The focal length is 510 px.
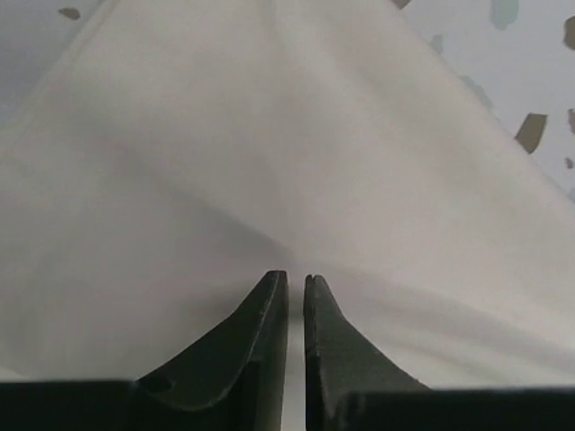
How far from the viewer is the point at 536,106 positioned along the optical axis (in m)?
0.17

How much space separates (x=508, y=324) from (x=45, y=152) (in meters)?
0.18

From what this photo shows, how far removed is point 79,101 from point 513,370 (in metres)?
0.19

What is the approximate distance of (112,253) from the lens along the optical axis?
162 millimetres

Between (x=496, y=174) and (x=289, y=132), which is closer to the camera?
(x=289, y=132)

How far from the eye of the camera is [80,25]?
13.8cm

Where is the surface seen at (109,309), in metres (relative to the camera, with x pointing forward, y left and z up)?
(0.168, 0.057, -0.030)

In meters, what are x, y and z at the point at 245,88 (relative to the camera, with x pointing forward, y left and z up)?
(0.151, 0.012, 0.038)

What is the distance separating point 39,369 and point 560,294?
197mm

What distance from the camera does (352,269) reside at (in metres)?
0.17

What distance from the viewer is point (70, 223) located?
15.6 centimetres

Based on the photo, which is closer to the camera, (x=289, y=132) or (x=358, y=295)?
(x=289, y=132)

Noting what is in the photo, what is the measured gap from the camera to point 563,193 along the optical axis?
0.19 m

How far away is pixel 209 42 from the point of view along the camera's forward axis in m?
0.14

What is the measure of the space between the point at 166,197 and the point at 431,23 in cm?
10.1

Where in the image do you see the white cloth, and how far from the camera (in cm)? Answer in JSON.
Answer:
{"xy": [264, 145], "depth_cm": 15.7}

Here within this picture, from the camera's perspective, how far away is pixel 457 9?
0.520 ft

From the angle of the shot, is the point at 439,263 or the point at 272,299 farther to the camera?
the point at 439,263
